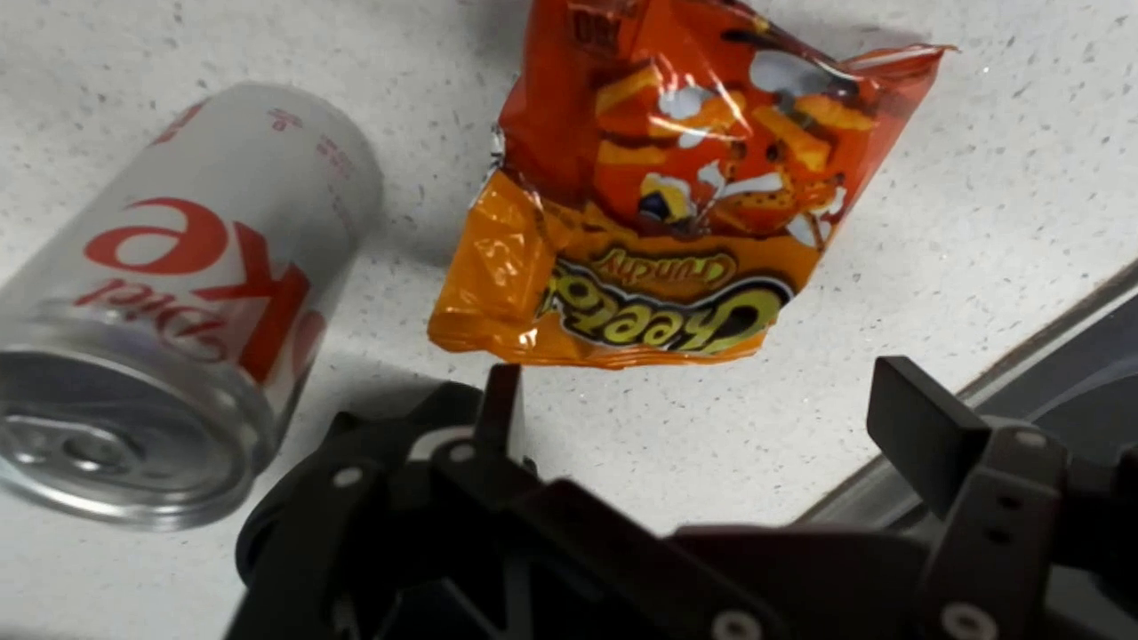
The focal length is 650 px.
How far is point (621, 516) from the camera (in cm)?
8.8
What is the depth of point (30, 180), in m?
0.20
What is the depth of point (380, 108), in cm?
18.4
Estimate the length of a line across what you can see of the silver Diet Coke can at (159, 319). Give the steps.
Real size ≈ 11.0 cm
Opposite edges: (78, 514), (259, 84)
Size in pixels = √((259 − 78)² + (514 − 84)²) = 467 px
